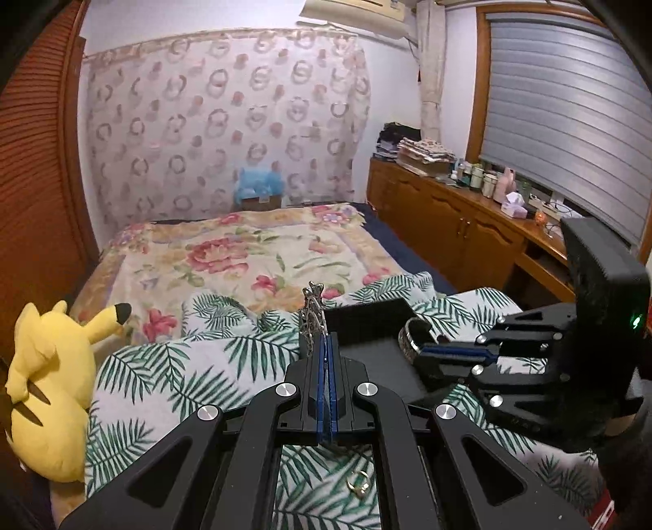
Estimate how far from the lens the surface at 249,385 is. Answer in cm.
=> 24.2
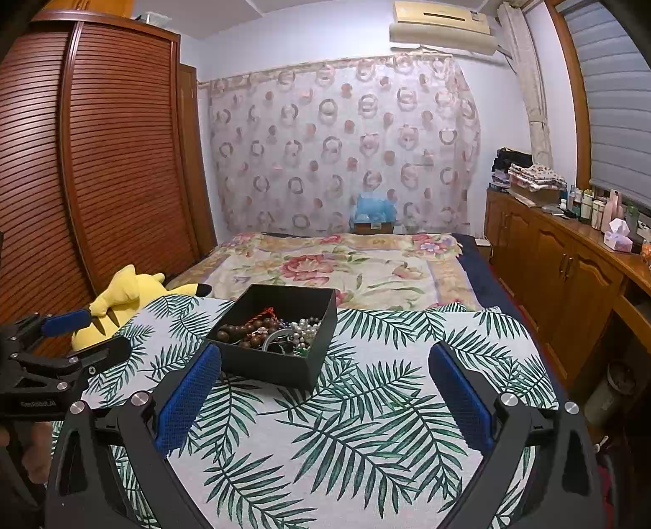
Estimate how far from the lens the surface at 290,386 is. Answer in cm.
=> 26.2
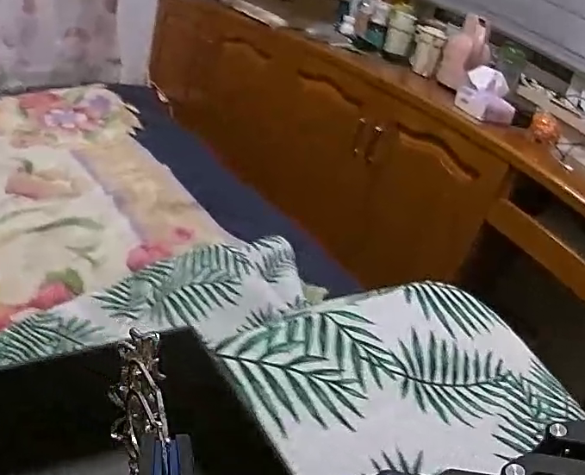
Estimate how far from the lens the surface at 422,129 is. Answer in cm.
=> 130.9
